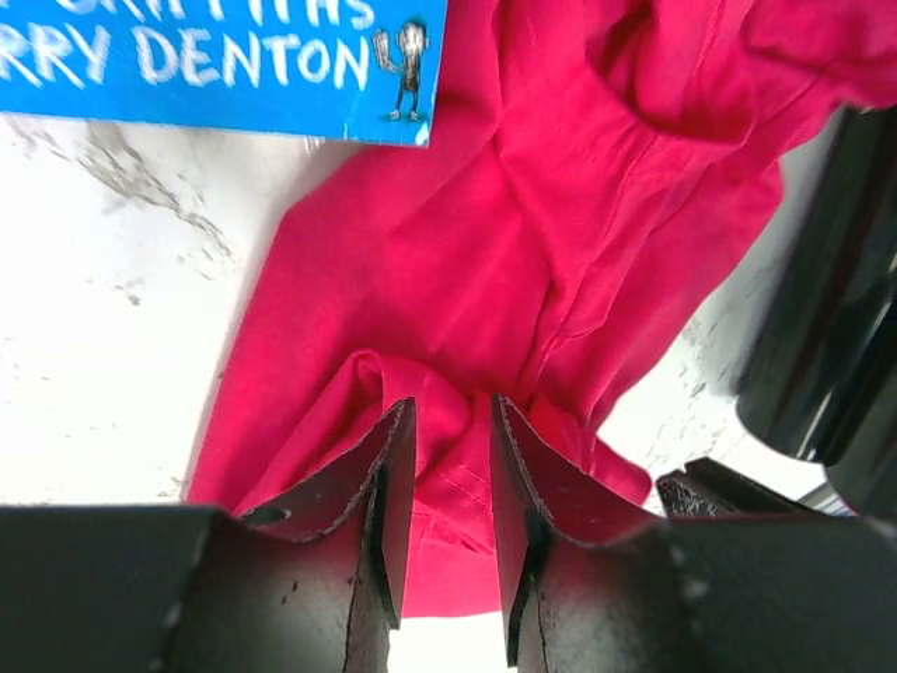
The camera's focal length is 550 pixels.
Left/right direction to push the red cloth @ 527,258 to the blue illustrated book @ 331,69: left.
the depth move for the red cloth @ 527,258 to reach the blue illustrated book @ 331,69, relative to the camera, is closer
Toward the red cloth @ 527,258, the blue illustrated book @ 331,69 must move in the image in this vertical direction: down.
